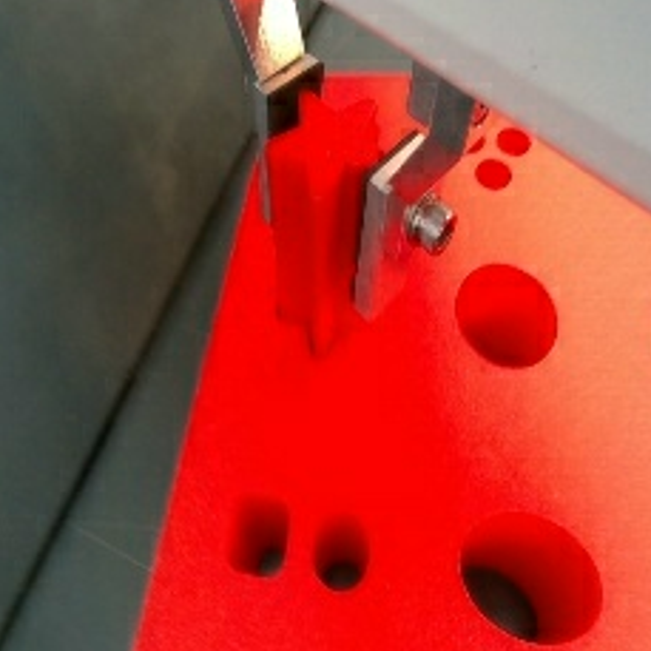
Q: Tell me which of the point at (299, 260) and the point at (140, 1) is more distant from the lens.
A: point at (140, 1)
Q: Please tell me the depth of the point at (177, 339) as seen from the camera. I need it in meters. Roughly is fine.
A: 0.23
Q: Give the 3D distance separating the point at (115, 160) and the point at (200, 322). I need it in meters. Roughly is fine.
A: 0.08
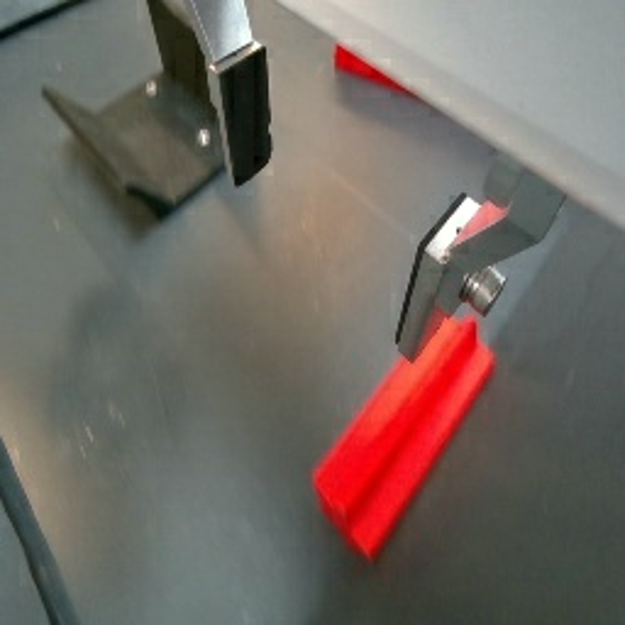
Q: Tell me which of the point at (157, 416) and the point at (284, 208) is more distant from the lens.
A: point at (284, 208)
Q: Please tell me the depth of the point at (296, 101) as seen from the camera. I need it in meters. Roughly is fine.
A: 0.33
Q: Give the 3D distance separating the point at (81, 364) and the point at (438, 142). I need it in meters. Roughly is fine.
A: 0.28
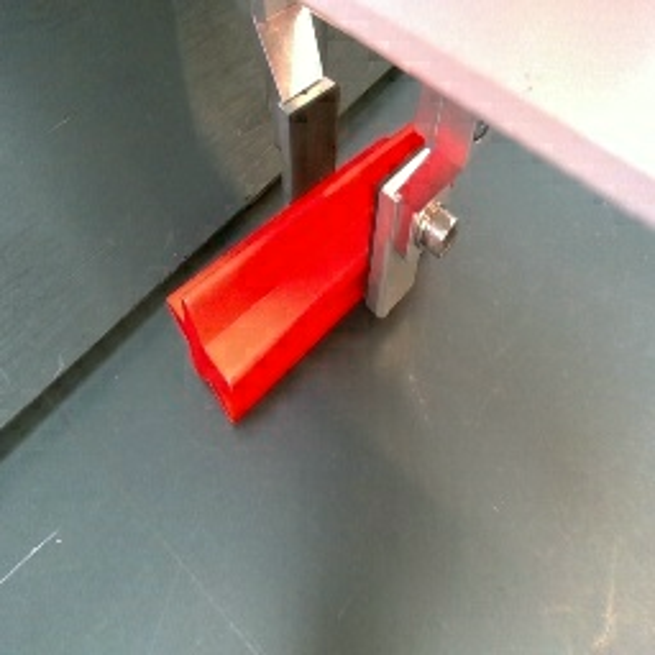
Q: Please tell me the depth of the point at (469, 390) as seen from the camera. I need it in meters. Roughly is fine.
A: 0.13
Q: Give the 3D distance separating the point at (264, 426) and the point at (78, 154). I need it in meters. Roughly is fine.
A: 0.09
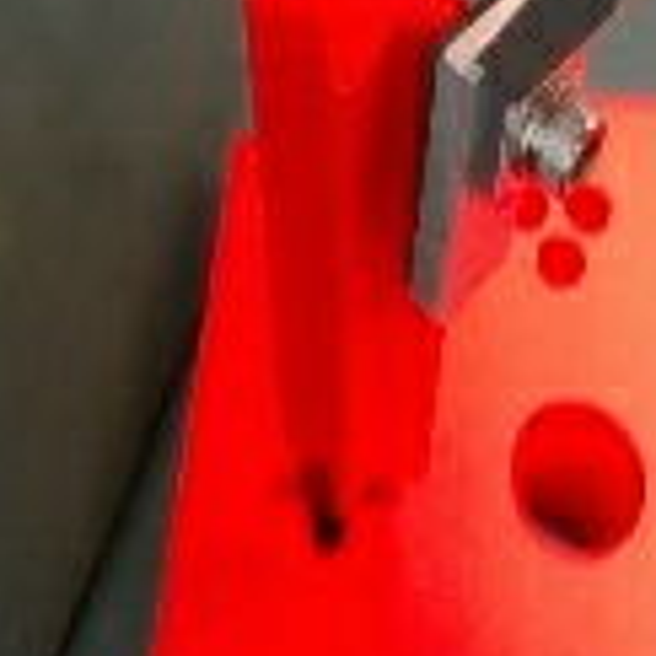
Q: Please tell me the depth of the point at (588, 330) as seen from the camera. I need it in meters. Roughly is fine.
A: 0.25
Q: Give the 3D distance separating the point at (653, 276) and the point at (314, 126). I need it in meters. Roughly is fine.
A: 0.17
